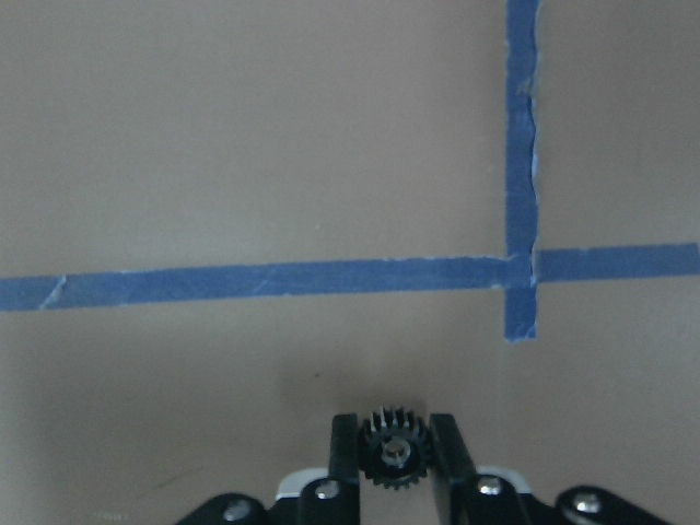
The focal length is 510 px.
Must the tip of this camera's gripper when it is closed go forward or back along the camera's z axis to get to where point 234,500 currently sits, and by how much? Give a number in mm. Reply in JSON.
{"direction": "back", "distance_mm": 54}

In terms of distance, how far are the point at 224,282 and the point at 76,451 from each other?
79mm

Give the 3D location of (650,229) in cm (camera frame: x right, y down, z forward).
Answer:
(10.0, -1.1, 17.0)

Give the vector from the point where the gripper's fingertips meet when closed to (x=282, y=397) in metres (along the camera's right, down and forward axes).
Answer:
(-0.037, -0.012, 0.013)

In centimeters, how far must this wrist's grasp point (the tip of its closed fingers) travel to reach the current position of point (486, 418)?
3.8

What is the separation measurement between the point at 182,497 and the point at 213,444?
0.023 metres

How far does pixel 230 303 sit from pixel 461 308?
0.255 ft

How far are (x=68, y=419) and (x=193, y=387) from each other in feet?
0.145

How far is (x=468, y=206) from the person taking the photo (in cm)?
16.8

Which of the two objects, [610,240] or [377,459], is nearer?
[377,459]

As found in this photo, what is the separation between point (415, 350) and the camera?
6.82 inches

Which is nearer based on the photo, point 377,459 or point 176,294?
point 377,459

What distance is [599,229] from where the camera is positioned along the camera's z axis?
0.557 ft

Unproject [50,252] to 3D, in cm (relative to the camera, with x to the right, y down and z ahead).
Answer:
(-9.9, -0.3, 16.5)

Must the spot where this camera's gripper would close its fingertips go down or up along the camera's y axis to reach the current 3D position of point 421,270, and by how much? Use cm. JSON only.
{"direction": "up", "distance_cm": 5.5}

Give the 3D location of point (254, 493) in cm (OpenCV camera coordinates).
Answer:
(-3.5, 8.2, 17.8)

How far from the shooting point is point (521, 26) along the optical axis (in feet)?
0.528

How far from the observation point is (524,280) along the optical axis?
171 millimetres

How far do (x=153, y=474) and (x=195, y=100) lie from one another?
0.128 m

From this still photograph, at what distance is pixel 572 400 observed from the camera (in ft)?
0.581

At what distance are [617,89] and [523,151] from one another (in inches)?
1.43

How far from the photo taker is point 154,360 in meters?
0.171

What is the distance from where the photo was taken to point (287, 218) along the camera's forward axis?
16.6 centimetres

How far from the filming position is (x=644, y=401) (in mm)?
178
